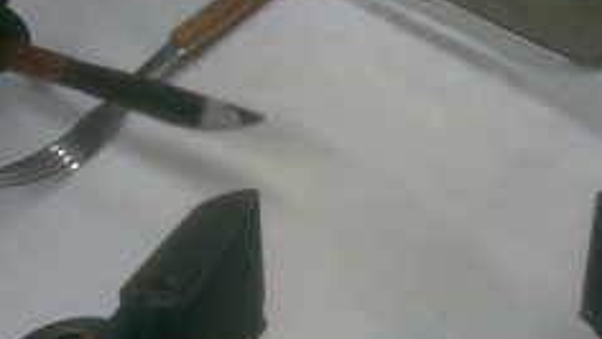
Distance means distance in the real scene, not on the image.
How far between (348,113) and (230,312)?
0.16 meters

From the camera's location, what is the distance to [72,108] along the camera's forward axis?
0.28 meters

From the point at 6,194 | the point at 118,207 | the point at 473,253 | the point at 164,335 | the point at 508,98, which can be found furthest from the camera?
the point at 6,194

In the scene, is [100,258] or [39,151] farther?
[39,151]

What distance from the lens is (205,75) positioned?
0.886 ft

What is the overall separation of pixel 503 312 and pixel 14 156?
230mm

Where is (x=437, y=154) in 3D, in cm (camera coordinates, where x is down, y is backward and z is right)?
(-0.6, -20.5, 5.2)

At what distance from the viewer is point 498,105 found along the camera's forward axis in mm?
208

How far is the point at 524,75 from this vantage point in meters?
0.21

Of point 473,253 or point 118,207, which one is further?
point 118,207

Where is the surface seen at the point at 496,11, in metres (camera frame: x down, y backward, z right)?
(-0.066, -0.224, 0.081)

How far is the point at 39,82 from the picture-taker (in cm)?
30.4

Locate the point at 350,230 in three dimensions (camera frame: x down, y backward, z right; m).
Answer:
(0.022, -0.198, 0.018)

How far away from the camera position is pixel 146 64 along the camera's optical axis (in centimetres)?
27.5

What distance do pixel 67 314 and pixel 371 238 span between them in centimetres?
11.6

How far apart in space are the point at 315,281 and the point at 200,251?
0.380 ft

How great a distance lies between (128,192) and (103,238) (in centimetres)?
2.2

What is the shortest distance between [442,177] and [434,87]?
0.04 meters

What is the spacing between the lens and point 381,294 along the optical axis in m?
0.18

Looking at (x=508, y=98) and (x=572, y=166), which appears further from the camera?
(x=508, y=98)

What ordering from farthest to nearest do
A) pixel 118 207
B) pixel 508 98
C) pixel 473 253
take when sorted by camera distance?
pixel 118 207 > pixel 508 98 > pixel 473 253

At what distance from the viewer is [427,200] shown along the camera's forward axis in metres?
0.20

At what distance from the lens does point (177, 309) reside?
0.221 feet
